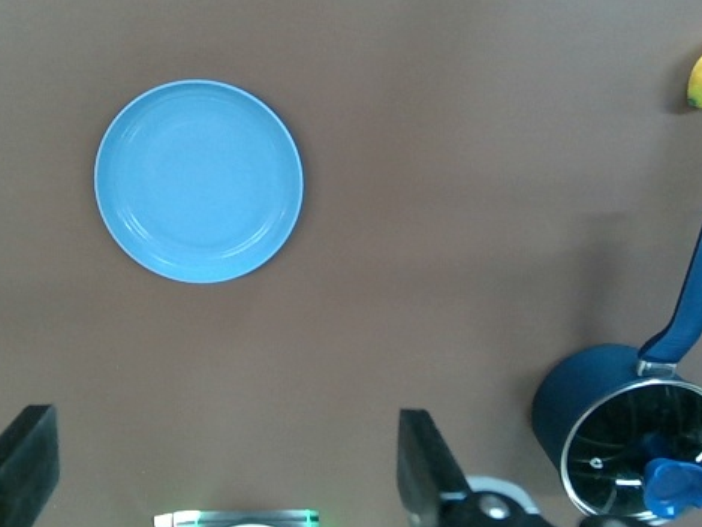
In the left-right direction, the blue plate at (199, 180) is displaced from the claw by 5.5 centimetres to the left.
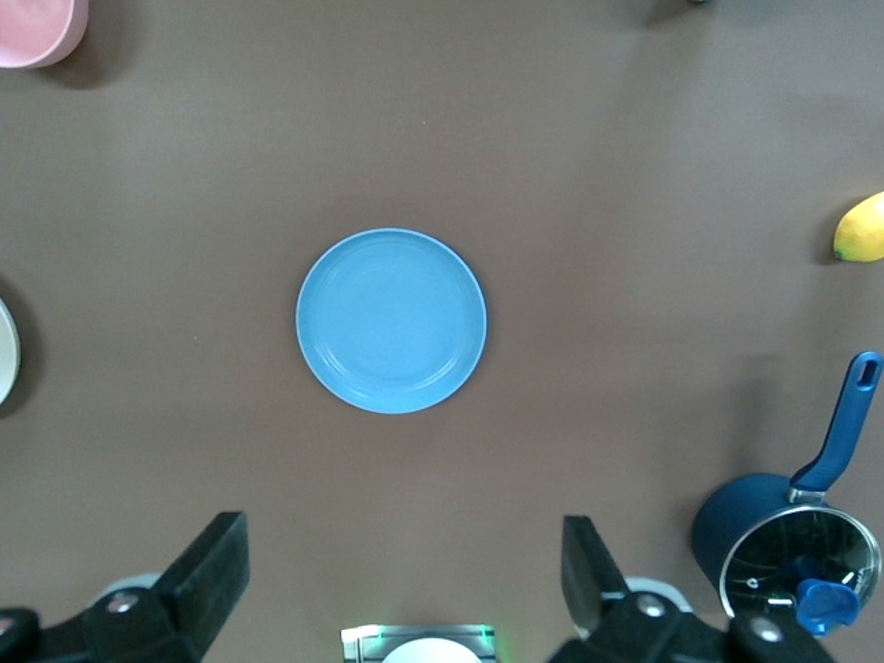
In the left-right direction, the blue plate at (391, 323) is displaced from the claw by 4.3 centimetres to the left.
